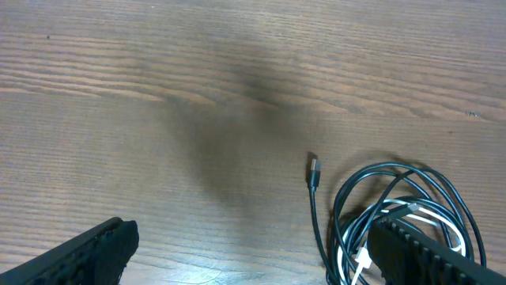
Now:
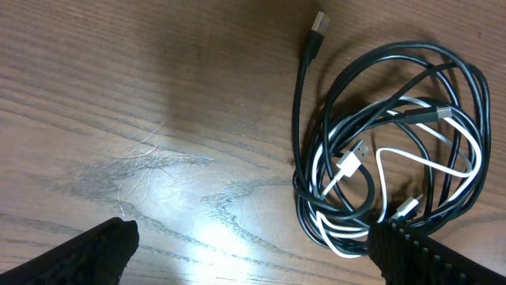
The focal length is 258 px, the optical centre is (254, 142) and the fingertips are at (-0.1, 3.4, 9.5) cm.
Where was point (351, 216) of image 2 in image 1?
out of view
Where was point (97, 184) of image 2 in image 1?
out of view
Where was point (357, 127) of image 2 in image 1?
[362, 228]
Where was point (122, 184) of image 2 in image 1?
out of view
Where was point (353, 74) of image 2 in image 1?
[348, 191]
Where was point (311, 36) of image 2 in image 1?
[311, 174]
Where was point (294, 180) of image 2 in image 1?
[327, 279]
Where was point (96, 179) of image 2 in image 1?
out of view
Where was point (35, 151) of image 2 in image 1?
out of view
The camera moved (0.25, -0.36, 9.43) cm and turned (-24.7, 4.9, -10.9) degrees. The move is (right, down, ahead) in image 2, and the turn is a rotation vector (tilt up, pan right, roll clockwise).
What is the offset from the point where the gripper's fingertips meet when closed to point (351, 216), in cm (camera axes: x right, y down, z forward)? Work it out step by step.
Match in image 1: out of view, so can't triangulate
Depth ≈ 16.9 cm
Right of the camera = (x − centre x) × depth ÷ focal length = (351 − 254) × 16.9 ÷ 258 = 6.4 cm
Down from the camera = (y − centre y) × depth ÷ focal length = (216 − 142) × 16.9 ÷ 258 = 4.8 cm
From the fingertips = (right, down, depth) − fingertips = (6.4, 4.8, 16.9) − (-0.1, 3.4, 9.5) = (6.5, 1.4, 7.4) cm
Between the fingers? no
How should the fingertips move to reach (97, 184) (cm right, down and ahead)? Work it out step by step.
Match in image 1: out of view, so can't triangulate
Depth ≈ 18.7 cm
Right of the camera = (x − centre x) × depth ÷ focal length = (97 − 254) × 18.7 ÷ 258 = -11.4 cm
Down from the camera = (y − centre y) × depth ÷ focal length = (184 − 142) × 18.7 ÷ 258 = 3.0 cm
From the fingertips = (right, down, depth) − fingertips = (-11.4, 3.0, 18.7) − (-0.1, 3.4, 9.5) = (-11.3, -0.4, 9.2) cm
Between the fingers? no
